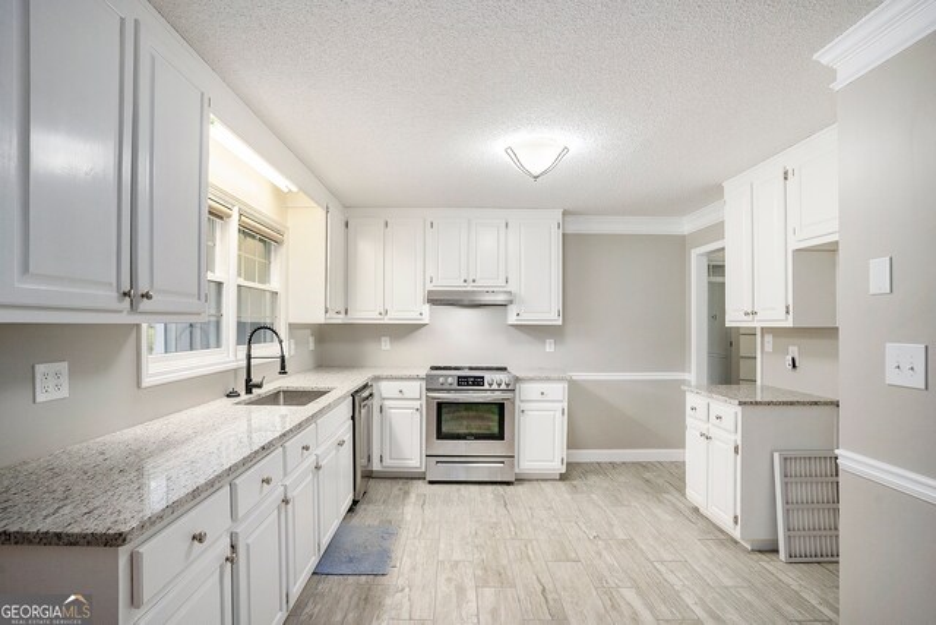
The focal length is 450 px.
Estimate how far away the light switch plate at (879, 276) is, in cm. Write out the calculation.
Edge pixels: (879, 257), (879, 295)
Physical size ≈ 13.3 cm
Apparent size = 295 − 257 = 38 px
Distance from the camera = focal length × physical size / apparent size = 450 × 13.3 / 38 = 157.5 cm
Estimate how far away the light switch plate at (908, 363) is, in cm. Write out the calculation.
Edge pixels: (906, 343), (906, 388)
Physical size ≈ 14.9 cm
Apparent size = 388 − 343 = 45 px
Distance from the camera = focal length × physical size / apparent size = 450 × 14.9 / 45 = 149.0 cm
